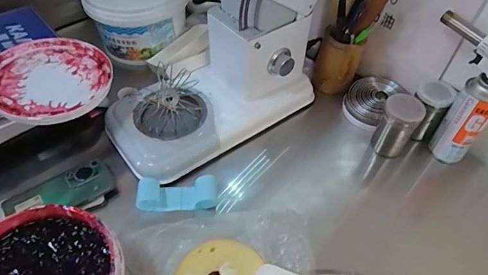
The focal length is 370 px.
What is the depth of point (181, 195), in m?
0.611
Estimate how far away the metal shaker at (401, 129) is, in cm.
69.9
